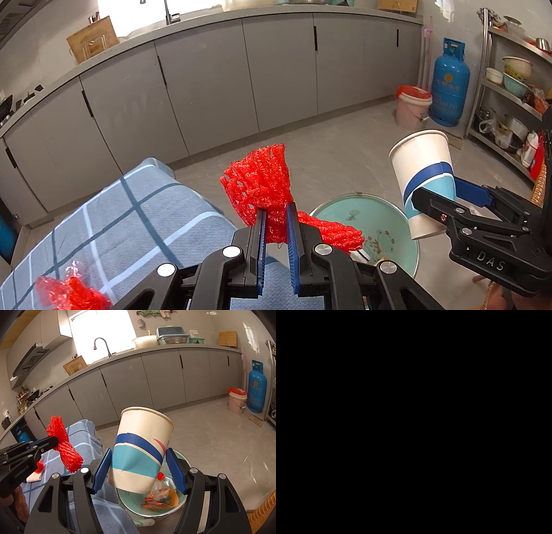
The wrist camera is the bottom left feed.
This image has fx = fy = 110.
Question: Give me the width of the paper cup at pixel (141,456), please.
Answer: 5.5 cm

Question: What's the camera's distance to the paper cup at pixel (141,456)?
Answer: 9.5 cm

